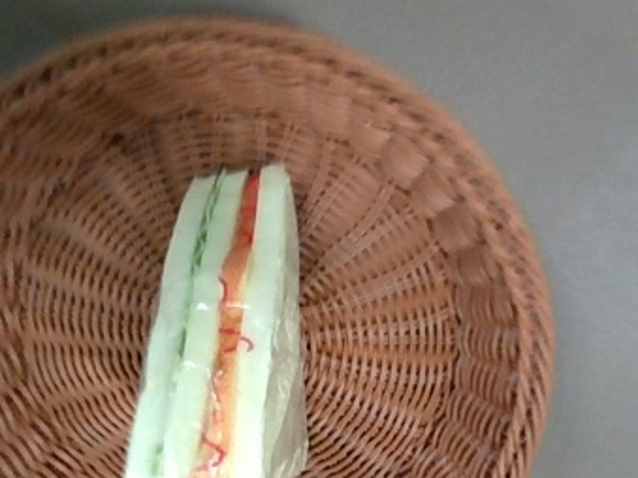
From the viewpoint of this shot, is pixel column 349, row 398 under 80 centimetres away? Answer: Yes.
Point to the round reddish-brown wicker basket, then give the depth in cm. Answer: column 219, row 326, 28 centimetres
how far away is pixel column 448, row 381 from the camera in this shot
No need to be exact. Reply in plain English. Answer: Measured from the camera, pixel column 448, row 381 is 36 centimetres away.
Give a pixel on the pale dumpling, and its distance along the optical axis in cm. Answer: I'd need a view that shows the pale dumpling, and this one doesn't.
